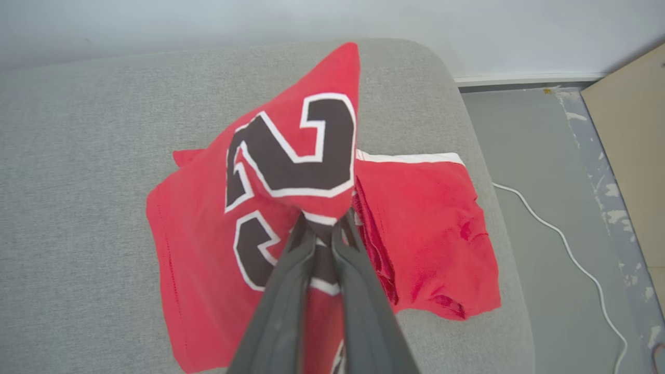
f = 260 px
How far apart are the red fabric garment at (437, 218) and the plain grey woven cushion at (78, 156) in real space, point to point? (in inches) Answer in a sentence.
The plain grey woven cushion at (78, 156) lies at a distance from the red fabric garment at (437, 218) of about 13.9 inches.

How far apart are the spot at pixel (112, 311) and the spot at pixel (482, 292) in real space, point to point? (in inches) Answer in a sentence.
The spot at pixel (482, 292) lies at a distance from the spot at pixel (112, 311) of about 13.4 inches.

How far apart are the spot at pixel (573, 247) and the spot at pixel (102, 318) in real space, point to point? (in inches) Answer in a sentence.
The spot at pixel (102, 318) lies at a distance from the spot at pixel (573, 247) of about 40.4 inches.

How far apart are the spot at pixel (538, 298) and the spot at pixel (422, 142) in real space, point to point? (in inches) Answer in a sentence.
The spot at pixel (422, 142) lies at a distance from the spot at pixel (538, 298) of about 26.7 inches.

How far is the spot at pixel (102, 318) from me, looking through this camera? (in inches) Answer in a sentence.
Seen from the camera, the spot at pixel (102, 318) lies at a depth of 8.3 inches.

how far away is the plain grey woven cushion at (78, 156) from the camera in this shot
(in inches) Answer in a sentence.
Looking through the camera, the plain grey woven cushion at (78, 156) is about 9.4 inches away.

